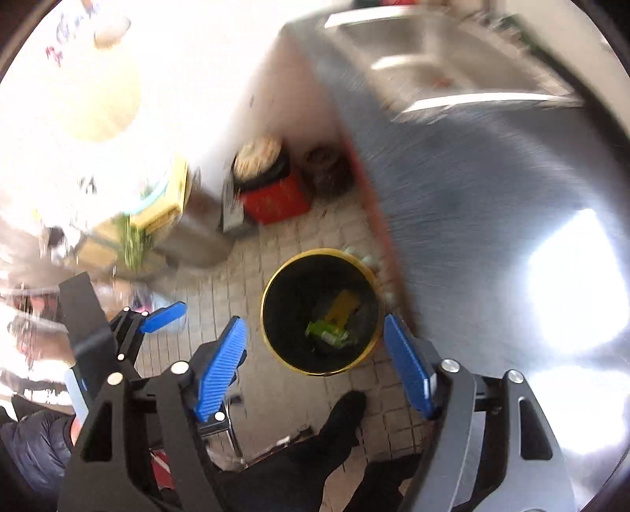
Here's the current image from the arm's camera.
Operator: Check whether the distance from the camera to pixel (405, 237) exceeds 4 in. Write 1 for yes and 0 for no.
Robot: 1
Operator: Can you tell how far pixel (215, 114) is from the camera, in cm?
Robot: 77.2 cm
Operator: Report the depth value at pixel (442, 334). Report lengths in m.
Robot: 0.151 m
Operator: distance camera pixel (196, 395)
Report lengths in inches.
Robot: 2.5 in
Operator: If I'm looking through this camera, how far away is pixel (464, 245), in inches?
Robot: 6.5 in
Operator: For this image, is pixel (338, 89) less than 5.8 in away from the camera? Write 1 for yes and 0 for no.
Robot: 0
